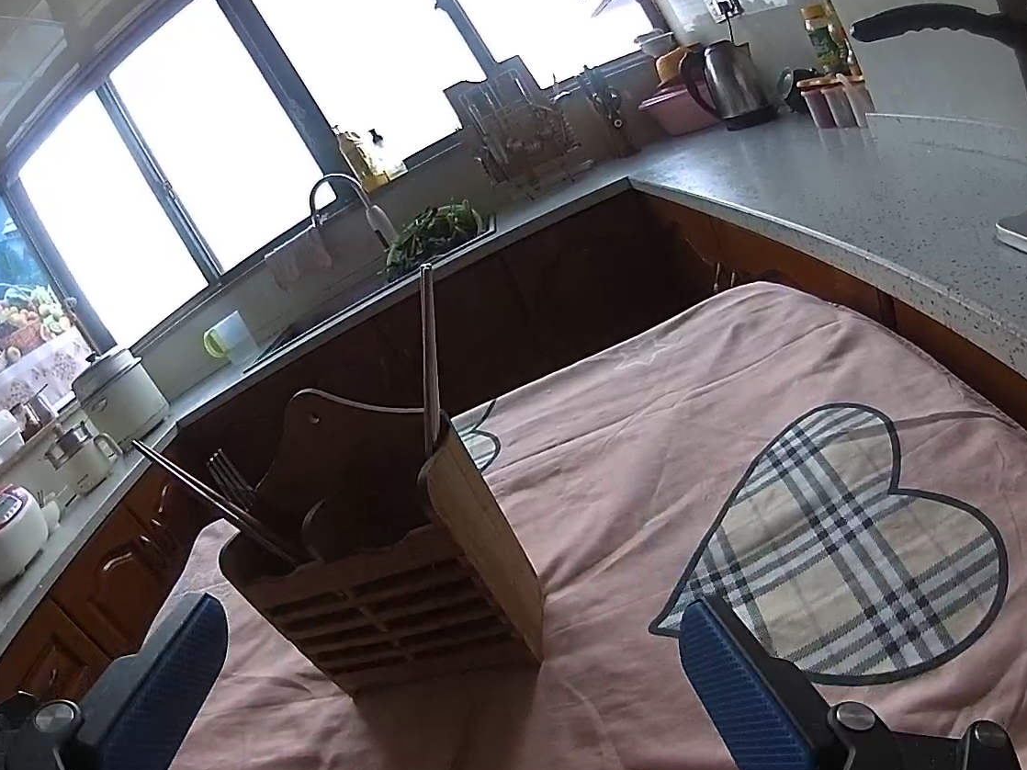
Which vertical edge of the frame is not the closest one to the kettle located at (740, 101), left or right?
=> Left
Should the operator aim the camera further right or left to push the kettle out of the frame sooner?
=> Left
